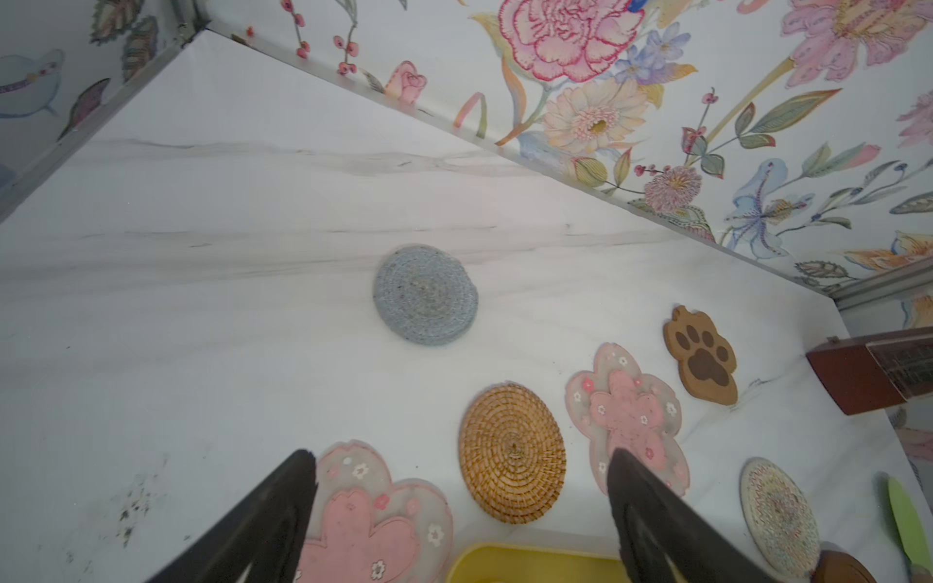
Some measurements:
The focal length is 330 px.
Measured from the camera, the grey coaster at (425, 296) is 342 millimeters away.
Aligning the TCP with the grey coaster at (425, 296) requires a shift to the left.
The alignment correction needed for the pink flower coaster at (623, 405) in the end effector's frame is 183 millimeters to the right and 189 millimeters down.
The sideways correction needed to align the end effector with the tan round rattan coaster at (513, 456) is 49 millimeters to the right.
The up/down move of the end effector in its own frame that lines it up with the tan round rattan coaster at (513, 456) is 178 millimeters down.
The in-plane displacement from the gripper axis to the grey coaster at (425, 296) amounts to 34 millimeters to the left and 77 millimeters down.
